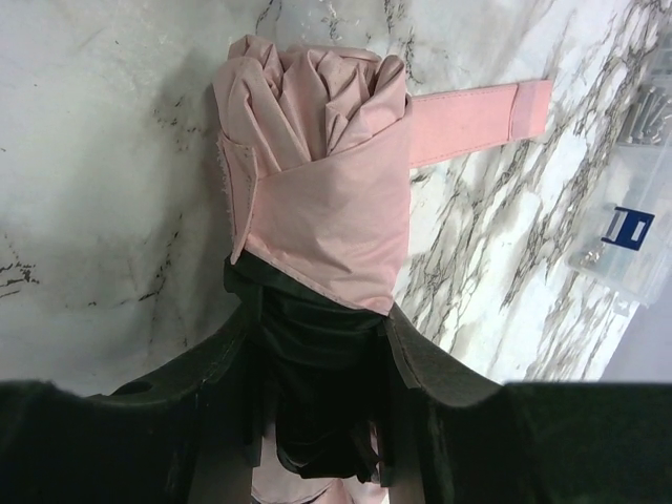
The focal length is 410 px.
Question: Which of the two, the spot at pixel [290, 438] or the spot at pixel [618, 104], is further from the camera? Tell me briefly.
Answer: Probably the spot at pixel [618, 104].

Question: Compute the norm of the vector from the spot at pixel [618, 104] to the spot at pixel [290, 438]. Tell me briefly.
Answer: 31.8 cm

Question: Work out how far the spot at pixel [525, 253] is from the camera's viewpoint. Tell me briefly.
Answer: The depth is 27.5 cm.

